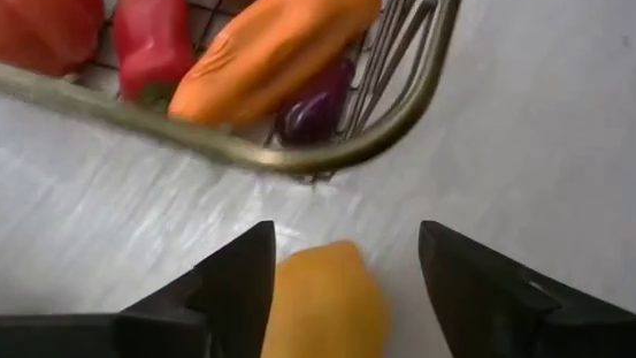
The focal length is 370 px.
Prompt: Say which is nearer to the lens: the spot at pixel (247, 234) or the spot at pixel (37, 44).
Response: spot at pixel (247, 234)

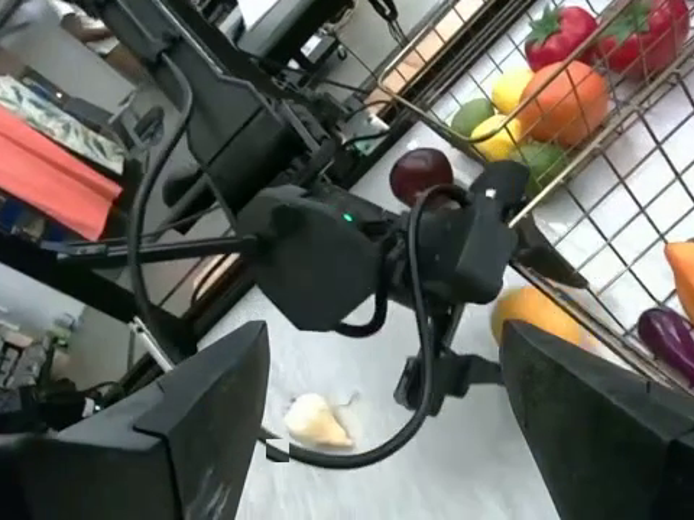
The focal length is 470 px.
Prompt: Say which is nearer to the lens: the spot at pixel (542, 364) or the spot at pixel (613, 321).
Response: spot at pixel (542, 364)

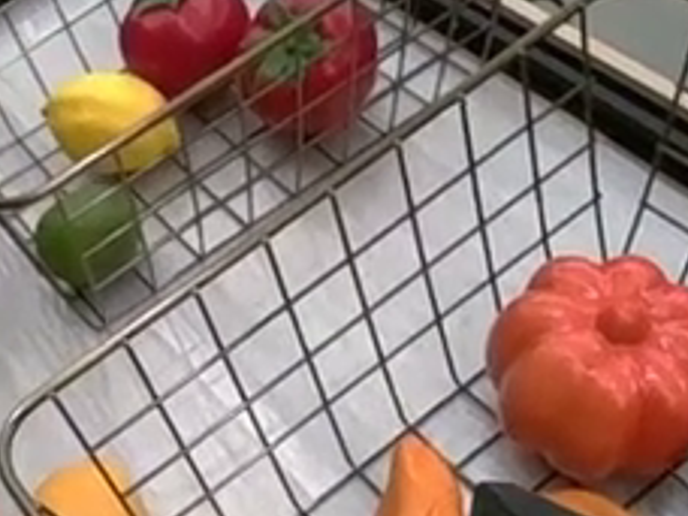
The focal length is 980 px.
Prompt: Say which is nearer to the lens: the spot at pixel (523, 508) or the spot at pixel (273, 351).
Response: spot at pixel (523, 508)

